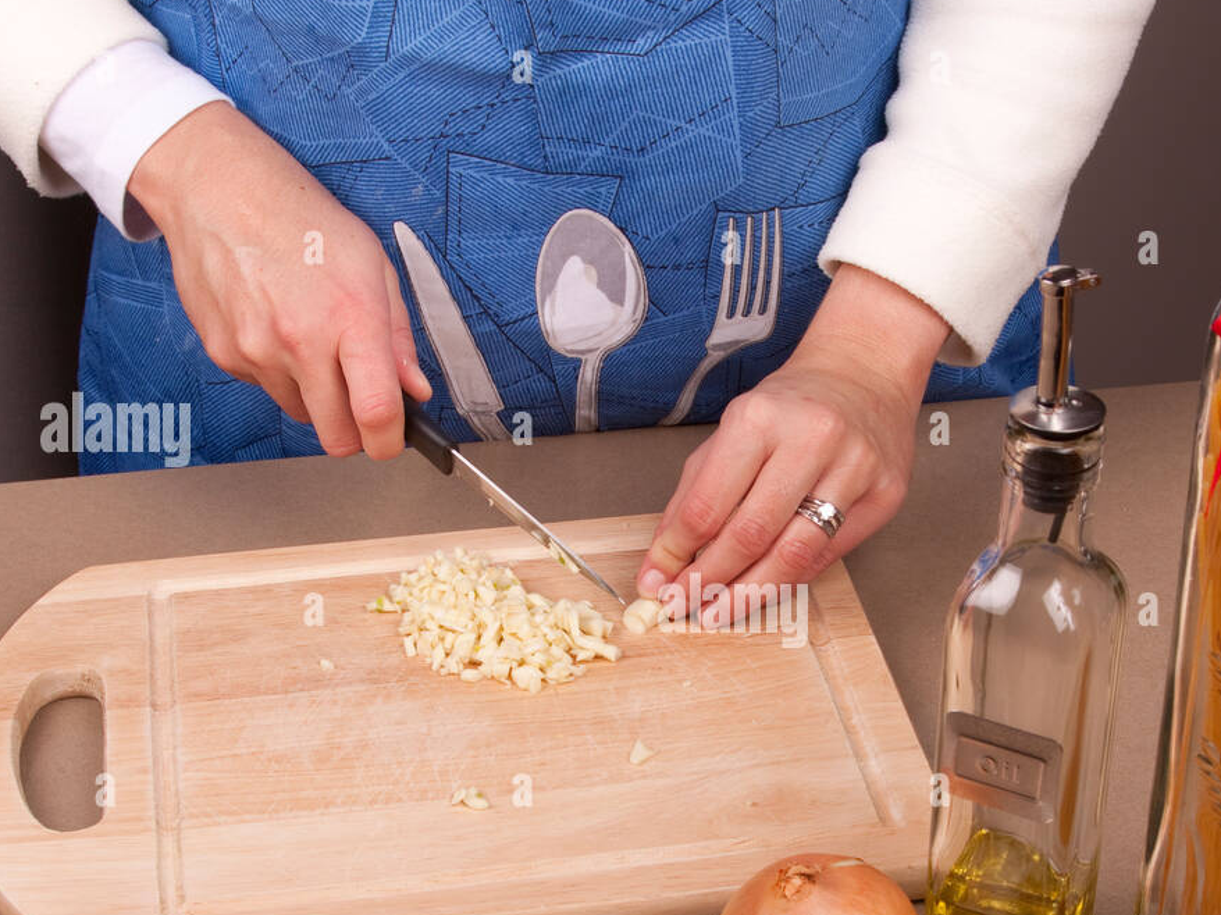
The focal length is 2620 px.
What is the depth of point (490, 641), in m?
1.078
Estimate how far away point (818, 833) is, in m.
0.992
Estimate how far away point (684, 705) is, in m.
1.060
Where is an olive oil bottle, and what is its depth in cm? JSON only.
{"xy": [1027, 711], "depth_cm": 86.2}
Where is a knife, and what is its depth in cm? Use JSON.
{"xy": [491, 490], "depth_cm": 111.2}
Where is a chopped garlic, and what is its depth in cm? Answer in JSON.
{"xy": [492, 623], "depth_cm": 108.5}
